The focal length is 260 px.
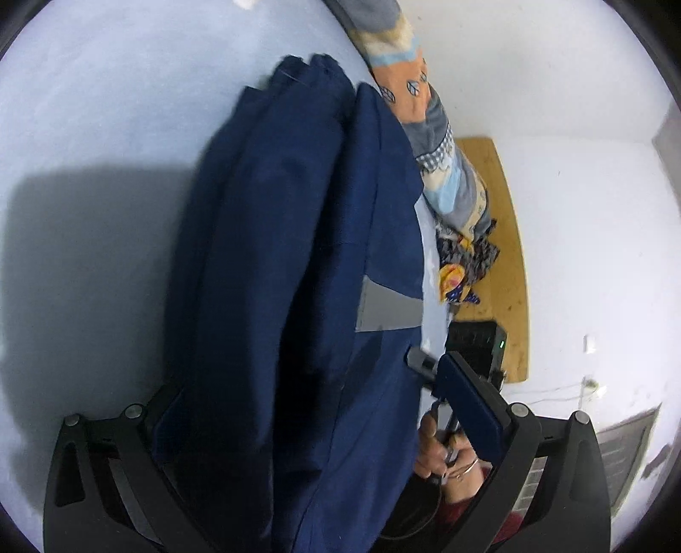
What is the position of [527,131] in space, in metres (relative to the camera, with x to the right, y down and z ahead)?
(1.081, -0.810, 0.926)

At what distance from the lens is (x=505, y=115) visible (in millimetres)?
873

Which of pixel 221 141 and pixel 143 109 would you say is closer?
pixel 143 109

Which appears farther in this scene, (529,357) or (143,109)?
(529,357)

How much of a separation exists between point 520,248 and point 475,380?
130.3cm

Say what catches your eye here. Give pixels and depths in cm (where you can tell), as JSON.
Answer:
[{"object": "patchwork quilt", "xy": [430, 128], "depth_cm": 52.1}, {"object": "pale blue bed sheet", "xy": [107, 128]}, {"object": "folded navy garment", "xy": [298, 255]}, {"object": "wooden floor strip", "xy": [507, 238], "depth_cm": 104.8}]

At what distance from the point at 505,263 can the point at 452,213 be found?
0.50 m

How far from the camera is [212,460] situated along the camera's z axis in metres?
0.07

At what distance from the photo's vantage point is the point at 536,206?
991 mm

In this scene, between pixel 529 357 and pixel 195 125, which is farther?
pixel 529 357

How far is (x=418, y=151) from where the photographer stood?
590 millimetres

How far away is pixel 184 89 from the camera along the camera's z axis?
7.6 cm

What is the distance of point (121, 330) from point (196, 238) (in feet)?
0.14

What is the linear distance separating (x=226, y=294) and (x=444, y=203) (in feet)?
2.76

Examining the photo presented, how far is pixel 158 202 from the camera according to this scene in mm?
75

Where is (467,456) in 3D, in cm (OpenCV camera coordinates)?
(19.9, 24.9, 27.0)

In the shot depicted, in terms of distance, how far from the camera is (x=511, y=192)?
3.518 ft

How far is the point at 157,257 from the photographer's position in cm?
7.7
